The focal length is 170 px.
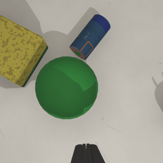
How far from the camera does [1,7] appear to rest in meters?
0.24

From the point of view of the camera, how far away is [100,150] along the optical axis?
197mm

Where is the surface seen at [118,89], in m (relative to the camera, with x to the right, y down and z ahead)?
(0.045, 0.010, 0.212)

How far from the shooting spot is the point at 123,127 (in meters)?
0.20

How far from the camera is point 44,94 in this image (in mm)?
153

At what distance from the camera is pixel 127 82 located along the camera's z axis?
213 millimetres

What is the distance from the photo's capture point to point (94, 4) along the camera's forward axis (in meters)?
0.24

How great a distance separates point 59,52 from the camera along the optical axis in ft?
0.74

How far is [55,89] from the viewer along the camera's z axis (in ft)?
0.48

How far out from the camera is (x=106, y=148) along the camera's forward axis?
0.20 metres
